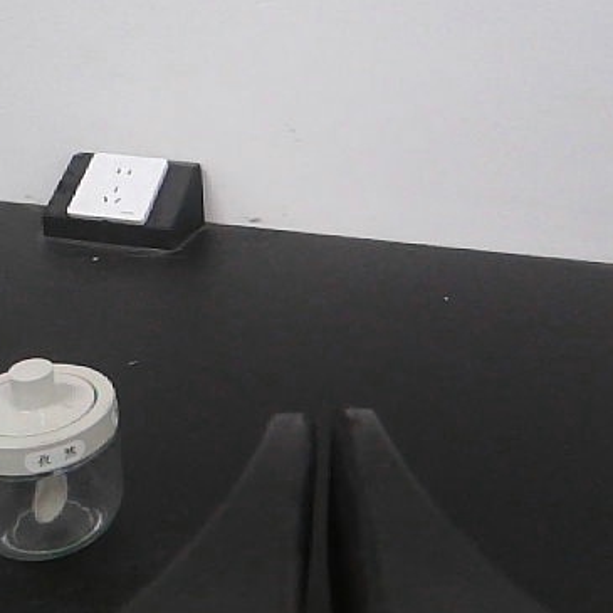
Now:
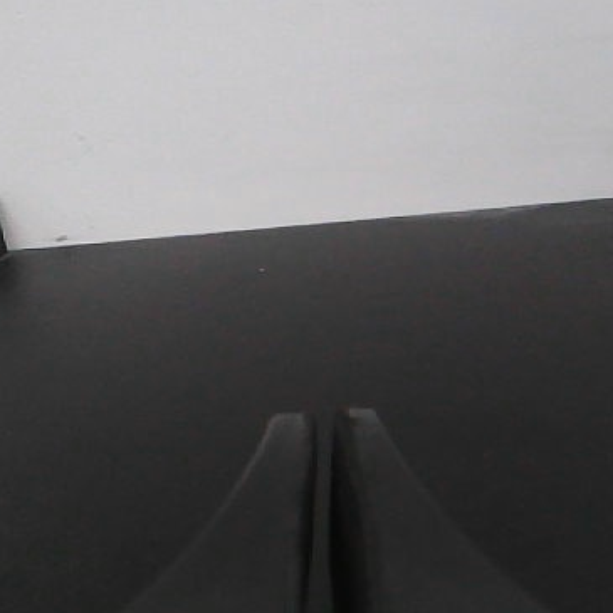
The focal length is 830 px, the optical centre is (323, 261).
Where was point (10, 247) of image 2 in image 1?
[208, 220]
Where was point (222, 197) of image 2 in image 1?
[417, 208]
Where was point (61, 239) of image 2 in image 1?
[254, 220]
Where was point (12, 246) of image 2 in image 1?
[210, 218]
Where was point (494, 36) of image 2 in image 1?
out of view
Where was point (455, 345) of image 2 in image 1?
out of view
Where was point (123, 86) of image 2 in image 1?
[342, 85]
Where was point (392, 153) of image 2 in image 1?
[602, 195]
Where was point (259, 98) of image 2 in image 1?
[475, 118]
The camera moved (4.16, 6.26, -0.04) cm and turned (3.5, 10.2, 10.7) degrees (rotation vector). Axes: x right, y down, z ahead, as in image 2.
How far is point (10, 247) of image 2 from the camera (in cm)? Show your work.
In image 1: (208, 220)
Lens distortion: small
With the camera's turn undone = (208, 220) rotated by (-3.5, -10.2, -10.7) degrees = (52, 307)
Shift in y = 307 - 247 = 60 px
Pixels from centre = 307 - 261 = 46 px
Depth = (focal length * move down - pixels from centre * move ahead) / shift = (830 * 6.26 - 46 * (-0.04)) / 60 = (5195.8 - (-1.84)) / 60 = 5197.64 / 60 = 86.6 cm
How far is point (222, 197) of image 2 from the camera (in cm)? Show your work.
In image 1: (417, 208)
Lens distortion: small
With the camera's turn undone = (417, 208) rotated by (-3.5, -10.2, -10.7) degrees = (263, 256)
Shift in y = 256 - 197 = 59 px
Pixels from centre = 256 - 261 = -5 px
Depth = (focal length * move down - pixels from centre * move ahead) / shift = (830 * 6.26 - (-5) * (-0.04)) / 59 = (5195.8 - 0.2) / 59 = 5195.6 / 59 = 88.1 cm
